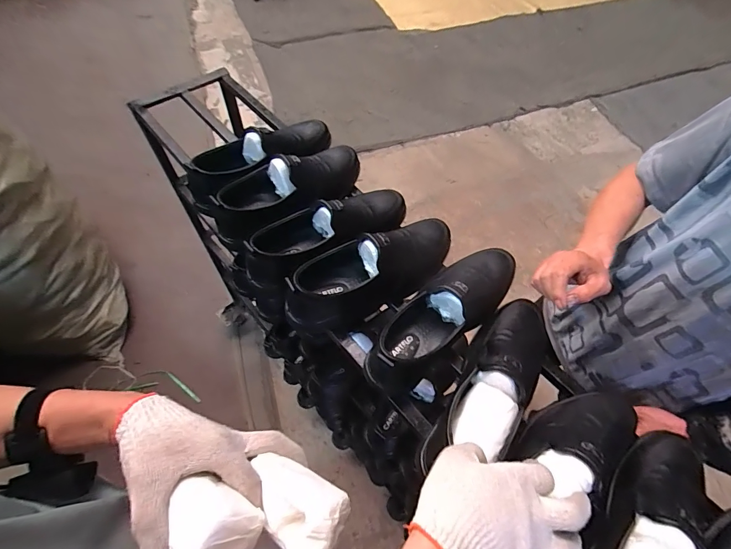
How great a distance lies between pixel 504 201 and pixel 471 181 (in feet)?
0.74

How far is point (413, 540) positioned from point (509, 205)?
6.832 ft

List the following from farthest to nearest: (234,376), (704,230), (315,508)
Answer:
(234,376) → (704,230) → (315,508)

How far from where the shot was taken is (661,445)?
1.557 ft

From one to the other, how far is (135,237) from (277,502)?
215.4 cm

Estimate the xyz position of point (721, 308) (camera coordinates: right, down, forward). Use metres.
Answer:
(0.520, 0.050, 0.557)

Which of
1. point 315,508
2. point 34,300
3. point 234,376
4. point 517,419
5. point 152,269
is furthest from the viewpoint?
point 152,269

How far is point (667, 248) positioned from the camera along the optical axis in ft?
2.00

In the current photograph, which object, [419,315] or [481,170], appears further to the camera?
[481,170]

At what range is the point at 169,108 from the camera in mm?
882

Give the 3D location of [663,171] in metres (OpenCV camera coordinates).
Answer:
(0.511, -0.177, 0.653)

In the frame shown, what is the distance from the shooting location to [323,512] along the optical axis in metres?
0.33

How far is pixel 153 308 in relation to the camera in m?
1.64

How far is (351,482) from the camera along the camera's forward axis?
1.41 metres

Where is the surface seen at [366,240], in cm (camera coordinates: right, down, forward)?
(0.2, -4.9, 55.4)

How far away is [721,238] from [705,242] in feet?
0.07

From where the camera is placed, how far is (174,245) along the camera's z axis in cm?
209.2

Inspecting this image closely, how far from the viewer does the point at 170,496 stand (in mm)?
336

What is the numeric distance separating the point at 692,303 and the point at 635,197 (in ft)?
0.67

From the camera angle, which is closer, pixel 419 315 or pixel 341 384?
pixel 419 315

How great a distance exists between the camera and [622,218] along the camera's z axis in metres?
0.66

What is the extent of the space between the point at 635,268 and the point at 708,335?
143 mm

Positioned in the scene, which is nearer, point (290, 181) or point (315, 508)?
point (315, 508)
